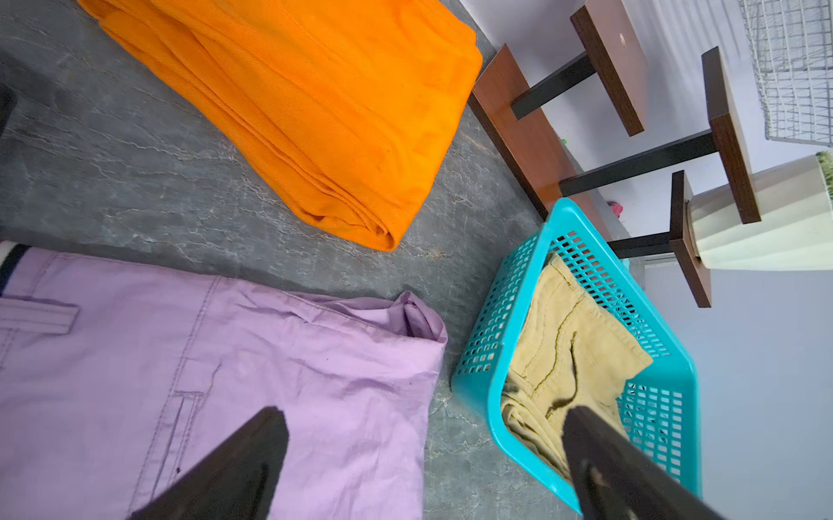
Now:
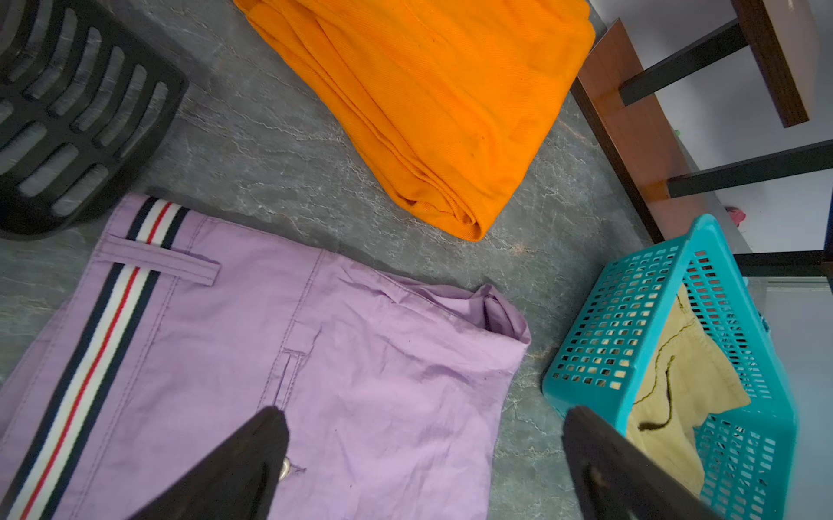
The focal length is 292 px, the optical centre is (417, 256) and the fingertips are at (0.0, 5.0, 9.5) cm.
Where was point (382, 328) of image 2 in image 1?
[295, 351]
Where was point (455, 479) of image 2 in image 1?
[387, 490]
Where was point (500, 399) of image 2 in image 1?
[426, 401]
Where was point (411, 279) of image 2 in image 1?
[325, 296]
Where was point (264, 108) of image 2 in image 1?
[133, 126]
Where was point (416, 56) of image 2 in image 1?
[310, 73]
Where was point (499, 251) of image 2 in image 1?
[416, 258]
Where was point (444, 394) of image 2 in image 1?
[368, 407]
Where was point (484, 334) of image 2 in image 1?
[403, 340]
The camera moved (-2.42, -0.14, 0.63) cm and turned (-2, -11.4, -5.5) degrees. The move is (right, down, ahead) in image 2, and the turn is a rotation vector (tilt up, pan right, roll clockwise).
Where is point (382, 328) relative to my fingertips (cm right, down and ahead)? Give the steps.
Same point in image 1: (295, 351)
Lens distortion: small
Corrected for the turn = (295, 351) rotated by (2, 11.4, 5.5) degrees = (352, 326)
Parallax in x = 352 - 382 = -30 px
Pixels from centre = 352 - 417 = -65 px
Depth = (focal length * move right - pixels from centre * move ahead) / parallax = (292 * (-2.42) - (-65) * 0.63) / (-30) = (-706.64 - (-40.95)) / (-30) = -665.69 / (-30) = 22.2 cm
Right of the camera ~ -2.7 cm
Down from the camera ~ 5.2 cm
From the fingertips = (right, down, depth) - fingertips = (-2.7, 5.2, 22.2) - (0.0, 5.0, 9.5) = (-2.7, 0.2, 12.7) cm
Between the fingers? no
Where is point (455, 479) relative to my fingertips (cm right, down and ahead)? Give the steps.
Same point in image 1: (387, 490)
Lens distortion: small
Corrected for the turn = (387, 490) rotated by (2, 11.4, 5.5) degrees = (424, 471)
Parallax in x = 424 - 455 = -31 px
Pixels from centre = 424 - 417 = 7 px
Depth = (focal length * move right - pixels from centre * move ahead) / parallax = (292 * (-2.42) - 7 * 0.63) / (-31) = (-706.64 - 4.41) / (-31) = -711.05 / (-31) = 22.9 cm
Right of the camera ~ 3.0 cm
Down from the camera ~ 16.4 cm
From the fingertips = (right, down, depth) - fingertips = (3.0, 16.4, 22.9) - (0.0, 5.0, 9.5) = (3.0, 11.4, 13.4) cm
Between the fingers? no
